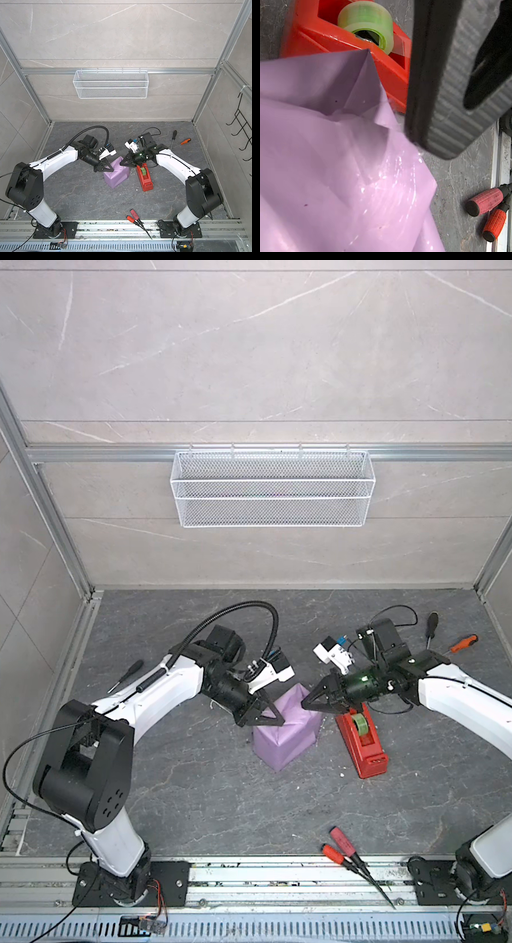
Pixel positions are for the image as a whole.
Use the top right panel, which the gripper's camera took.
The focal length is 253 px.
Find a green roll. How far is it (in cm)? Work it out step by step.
Pixel: (365, 19)
Edges: (344, 6), (393, 35)
Span in the image = √((393 - 344)² + (35 - 6)²) = 57 px
True span ≈ 4.3 cm
Distance from the camera = focal length × true span / span in the image = 253 × 4.3 / 57 = 19.1 cm
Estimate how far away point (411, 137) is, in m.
0.07
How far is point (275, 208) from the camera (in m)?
0.08
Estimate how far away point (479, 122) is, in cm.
7.6
